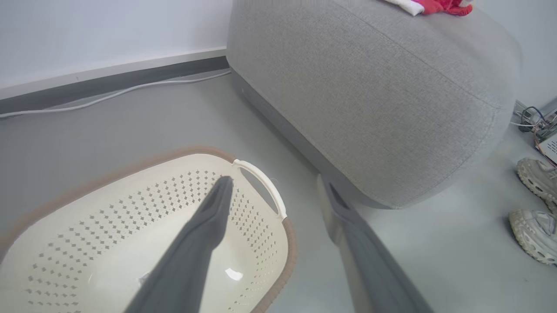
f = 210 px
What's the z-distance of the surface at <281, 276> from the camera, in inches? 9.5 in
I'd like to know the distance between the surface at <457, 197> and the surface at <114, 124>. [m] 0.949 m
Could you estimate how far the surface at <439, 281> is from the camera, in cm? 46.1 cm
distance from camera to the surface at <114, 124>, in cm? 46.7 cm
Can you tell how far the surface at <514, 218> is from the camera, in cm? 58.8 cm
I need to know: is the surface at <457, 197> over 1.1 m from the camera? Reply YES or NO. NO
